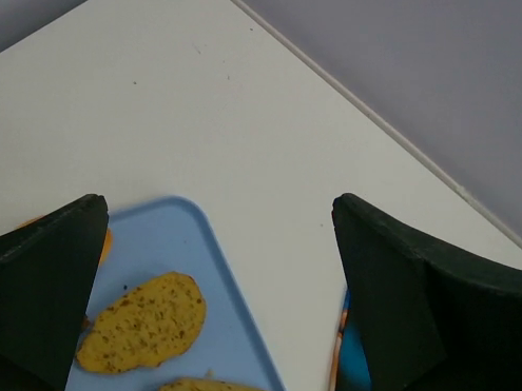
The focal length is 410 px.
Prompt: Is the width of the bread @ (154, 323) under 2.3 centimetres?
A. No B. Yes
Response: A

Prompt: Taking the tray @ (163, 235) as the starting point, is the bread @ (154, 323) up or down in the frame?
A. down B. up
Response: A

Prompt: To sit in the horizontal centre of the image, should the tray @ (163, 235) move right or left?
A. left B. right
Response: B

